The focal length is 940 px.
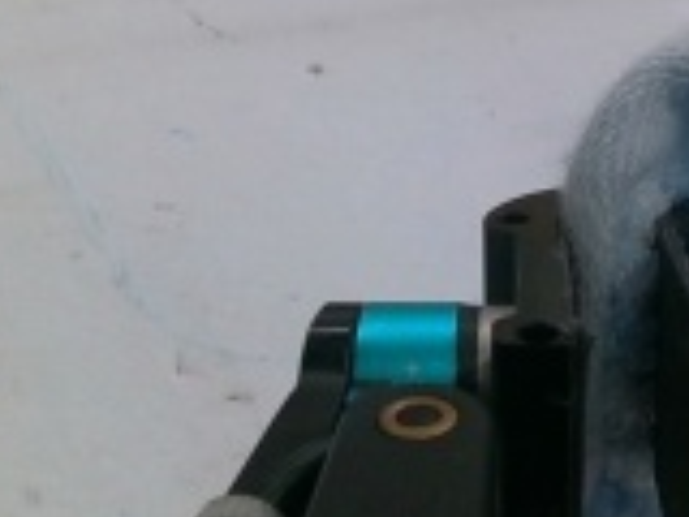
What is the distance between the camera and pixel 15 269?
0.728 ft

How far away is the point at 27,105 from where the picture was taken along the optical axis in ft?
0.900

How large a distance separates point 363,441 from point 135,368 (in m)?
0.140

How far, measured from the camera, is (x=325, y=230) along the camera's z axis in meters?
0.244

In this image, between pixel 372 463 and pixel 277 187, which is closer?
pixel 372 463

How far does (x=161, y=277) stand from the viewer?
0.737 ft

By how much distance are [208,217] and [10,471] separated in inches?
3.30

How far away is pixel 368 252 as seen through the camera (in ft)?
0.783

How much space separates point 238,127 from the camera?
27.9 cm

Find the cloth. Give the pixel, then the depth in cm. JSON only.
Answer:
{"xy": [626, 338], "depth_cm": 10.1}

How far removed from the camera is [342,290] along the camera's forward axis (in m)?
0.227

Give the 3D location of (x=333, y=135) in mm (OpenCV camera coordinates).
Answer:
(-2, -36, 281)

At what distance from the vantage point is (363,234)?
0.245 m

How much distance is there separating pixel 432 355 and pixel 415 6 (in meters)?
0.296

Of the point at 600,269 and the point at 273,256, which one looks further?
the point at 273,256

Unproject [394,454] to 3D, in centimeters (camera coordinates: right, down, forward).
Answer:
(0.4, 1.4, 6.7)

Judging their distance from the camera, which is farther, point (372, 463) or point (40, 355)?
point (40, 355)
